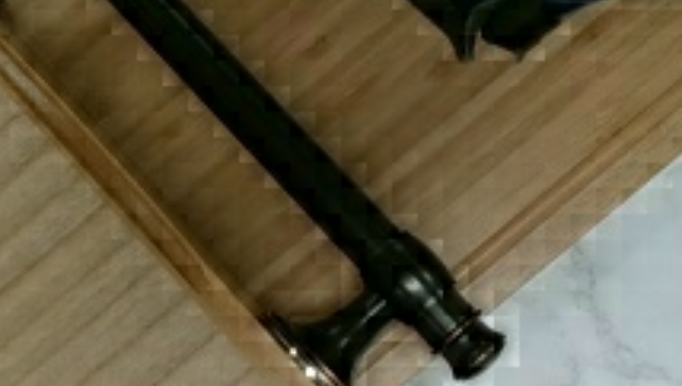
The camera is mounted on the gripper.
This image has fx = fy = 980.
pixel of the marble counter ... (x=635, y=384)
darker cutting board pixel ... (x=492, y=157)
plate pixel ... not found
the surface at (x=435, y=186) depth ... 43.2 centimetres
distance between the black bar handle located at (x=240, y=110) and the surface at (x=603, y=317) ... 18.2 centimetres
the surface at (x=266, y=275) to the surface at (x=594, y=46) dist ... 17.5 centimetres
